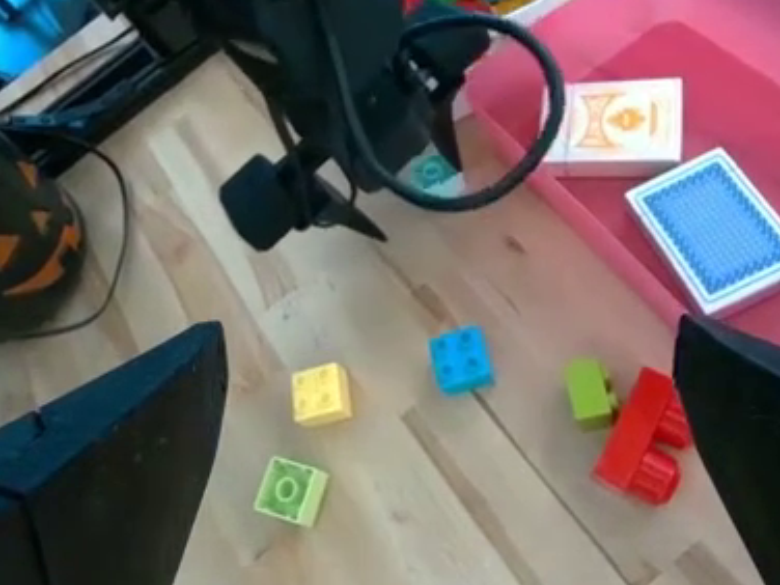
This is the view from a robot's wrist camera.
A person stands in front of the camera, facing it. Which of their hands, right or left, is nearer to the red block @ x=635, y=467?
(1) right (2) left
2
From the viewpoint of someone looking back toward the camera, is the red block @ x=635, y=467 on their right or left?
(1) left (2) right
1
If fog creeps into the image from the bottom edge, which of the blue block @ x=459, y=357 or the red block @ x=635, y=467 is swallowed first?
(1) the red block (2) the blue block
1
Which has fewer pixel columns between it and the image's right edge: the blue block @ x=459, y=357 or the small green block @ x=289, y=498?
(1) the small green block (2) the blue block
2
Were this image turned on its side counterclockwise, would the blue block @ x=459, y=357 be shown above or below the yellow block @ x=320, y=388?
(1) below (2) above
2
